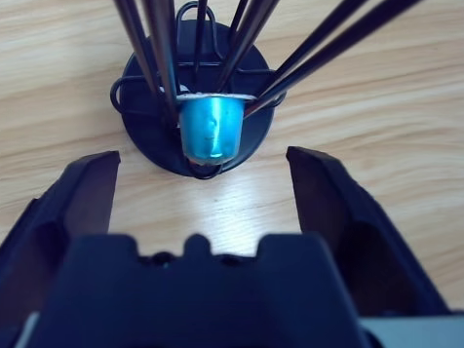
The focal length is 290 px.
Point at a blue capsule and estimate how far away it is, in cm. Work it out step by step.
Position in the image: (213, 126)
Opposite edges: (212, 164), (215, 92)
Size in the image = √((215 − 212)² + (164 − 92)²) = 72 px
Real size ≈ 2.8 cm
Distance from the camera = focal length × real size ÷ size in the image = 290 × 2.8 ÷ 72 = 11.3 cm
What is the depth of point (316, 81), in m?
0.215
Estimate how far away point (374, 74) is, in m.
0.217
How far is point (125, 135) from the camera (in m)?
0.208
